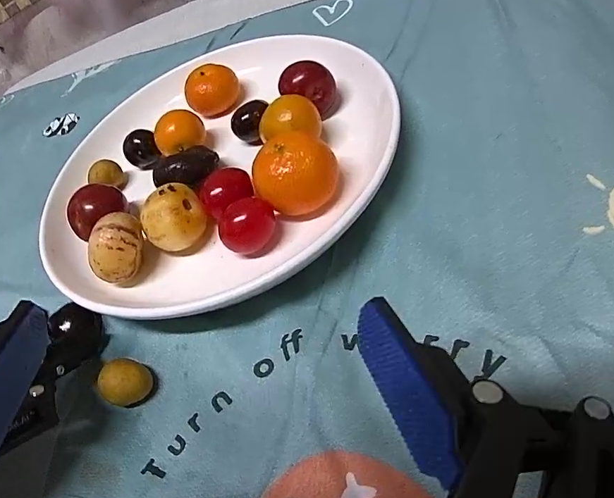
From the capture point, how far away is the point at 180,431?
0.188 m

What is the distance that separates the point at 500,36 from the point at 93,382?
34.4cm

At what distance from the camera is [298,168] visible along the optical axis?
21.8 cm

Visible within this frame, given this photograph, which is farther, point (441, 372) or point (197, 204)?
point (197, 204)

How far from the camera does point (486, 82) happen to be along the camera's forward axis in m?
0.244

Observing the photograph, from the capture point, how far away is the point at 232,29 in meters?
0.430

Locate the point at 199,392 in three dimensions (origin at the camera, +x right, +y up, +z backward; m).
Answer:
(-0.049, -0.071, -0.199)

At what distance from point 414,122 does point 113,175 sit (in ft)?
0.715

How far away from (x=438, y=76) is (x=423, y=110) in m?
0.035

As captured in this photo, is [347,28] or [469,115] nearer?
[469,115]

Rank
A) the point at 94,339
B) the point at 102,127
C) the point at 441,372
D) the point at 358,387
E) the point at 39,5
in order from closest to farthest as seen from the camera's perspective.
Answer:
the point at 441,372 < the point at 358,387 < the point at 94,339 < the point at 102,127 < the point at 39,5

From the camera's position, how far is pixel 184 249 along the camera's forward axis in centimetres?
24.1

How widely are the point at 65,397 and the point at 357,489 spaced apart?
0.558ft

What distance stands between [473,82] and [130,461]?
0.289 metres

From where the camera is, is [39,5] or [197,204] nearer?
[197,204]

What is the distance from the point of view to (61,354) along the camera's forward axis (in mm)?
194

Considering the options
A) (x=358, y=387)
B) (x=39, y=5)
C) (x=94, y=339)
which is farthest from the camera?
(x=39, y=5)

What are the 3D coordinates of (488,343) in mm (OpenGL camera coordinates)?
(76, -40, -165)

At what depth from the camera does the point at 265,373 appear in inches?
7.68

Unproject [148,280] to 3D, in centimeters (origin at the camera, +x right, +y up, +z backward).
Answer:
(-9.3, -2.0, -24.5)

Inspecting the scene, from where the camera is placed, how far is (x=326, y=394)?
0.179 metres

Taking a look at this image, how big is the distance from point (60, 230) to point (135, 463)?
17.8cm

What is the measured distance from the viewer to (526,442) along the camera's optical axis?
0.232 ft
